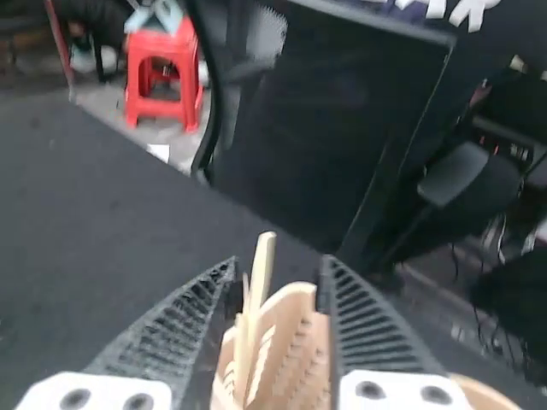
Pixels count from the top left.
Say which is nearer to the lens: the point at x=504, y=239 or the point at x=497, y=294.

the point at x=497, y=294

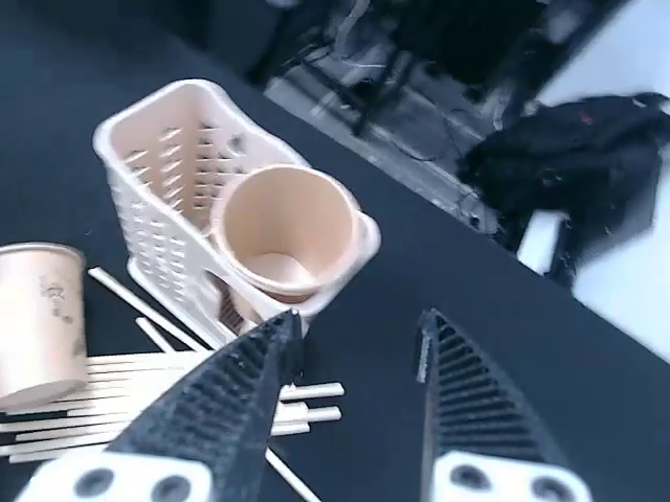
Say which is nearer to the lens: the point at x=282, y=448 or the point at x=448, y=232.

the point at x=282, y=448

